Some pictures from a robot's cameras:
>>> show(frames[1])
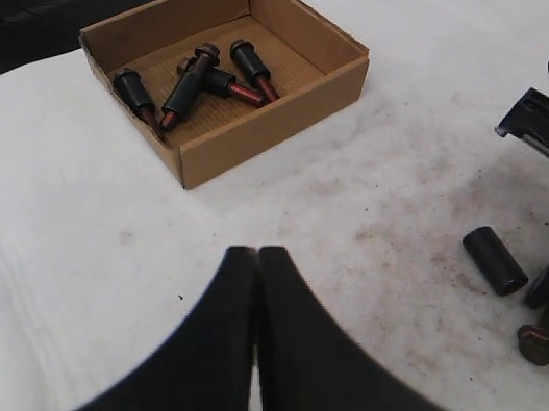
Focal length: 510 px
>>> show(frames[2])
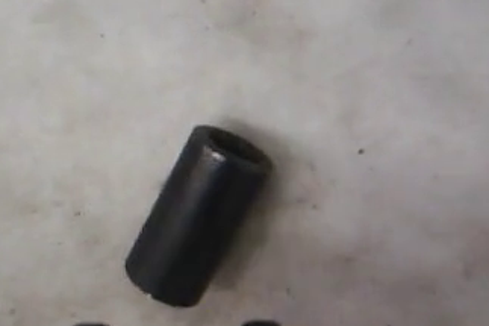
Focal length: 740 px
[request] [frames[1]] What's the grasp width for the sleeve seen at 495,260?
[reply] 1.8 centimeters
